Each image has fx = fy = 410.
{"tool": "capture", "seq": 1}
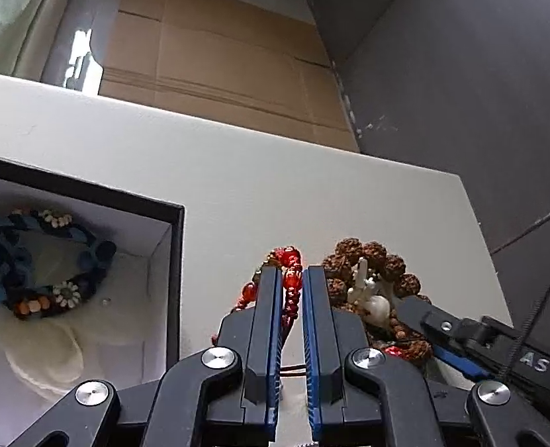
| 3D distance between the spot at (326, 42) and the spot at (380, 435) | 53.0 in |
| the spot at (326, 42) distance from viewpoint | 49.1 in |
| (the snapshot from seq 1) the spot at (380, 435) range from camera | 2.8 in |
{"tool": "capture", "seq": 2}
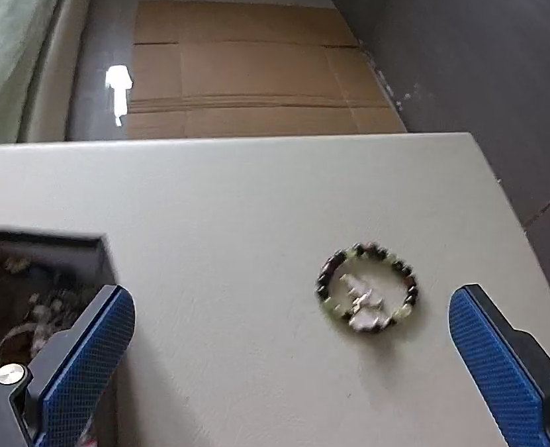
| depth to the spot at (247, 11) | 45.1 in |
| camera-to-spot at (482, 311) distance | 3.7 in |
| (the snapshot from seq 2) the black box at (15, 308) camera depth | 7.0 in |
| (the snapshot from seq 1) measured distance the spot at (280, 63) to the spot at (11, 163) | 41.9 in |
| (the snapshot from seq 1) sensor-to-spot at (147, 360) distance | 6.9 in |
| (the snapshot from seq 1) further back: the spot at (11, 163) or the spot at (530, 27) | the spot at (530, 27) |
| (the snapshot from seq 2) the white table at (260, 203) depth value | 10.8 in |
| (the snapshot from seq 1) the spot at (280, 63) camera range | 43.4 in |
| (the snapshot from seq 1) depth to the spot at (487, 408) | 2.5 in |
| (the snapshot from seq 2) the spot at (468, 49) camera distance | 28.6 in |
